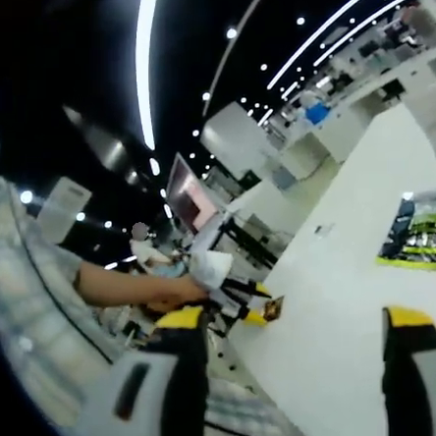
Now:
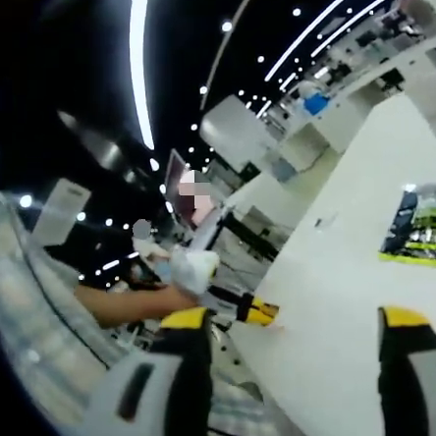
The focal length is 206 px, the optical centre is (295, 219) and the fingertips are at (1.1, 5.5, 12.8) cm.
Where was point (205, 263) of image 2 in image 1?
[221, 260]
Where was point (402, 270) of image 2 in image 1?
[399, 274]
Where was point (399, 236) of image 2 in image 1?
[396, 241]
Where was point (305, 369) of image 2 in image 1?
[305, 370]
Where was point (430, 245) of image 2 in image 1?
[426, 250]
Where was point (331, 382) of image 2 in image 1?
[330, 382]
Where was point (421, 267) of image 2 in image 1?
[417, 270]
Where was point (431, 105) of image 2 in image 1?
[428, 116]
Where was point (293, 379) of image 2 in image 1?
[292, 380]
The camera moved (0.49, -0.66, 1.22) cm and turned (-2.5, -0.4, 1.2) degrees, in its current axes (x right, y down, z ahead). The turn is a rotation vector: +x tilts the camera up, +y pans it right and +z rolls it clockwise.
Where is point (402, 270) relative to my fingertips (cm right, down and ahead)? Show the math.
Same point in image 1: (399, 274)
Lens distortion: too large to triangulate
Depth by eye ~ 24.8 cm
Right of the camera ~ 14.6 cm
Down from the camera ~ 7.0 cm
From the fingertips = (right, down, depth) - fingertips = (14.6, 7.0, 24.8) - (1.1, 5.5, 12.8) = (13.5, 1.5, 12.0) cm
Would closing now pinch that exact spot? no
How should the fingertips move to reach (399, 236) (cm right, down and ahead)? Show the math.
Same point in image 1: (396, 241)
Lens distortion: too large to triangulate
Depth by eye ~ 29.0 cm
Right of the camera ~ 16.1 cm
Down from the camera ~ 2.6 cm
From the fingertips = (right, down, depth) - fingertips = (16.1, 2.6, 29.0) - (1.1, 5.5, 12.8) = (15.0, -2.9, 16.2) cm
Would closing now pinch that exact spot? no
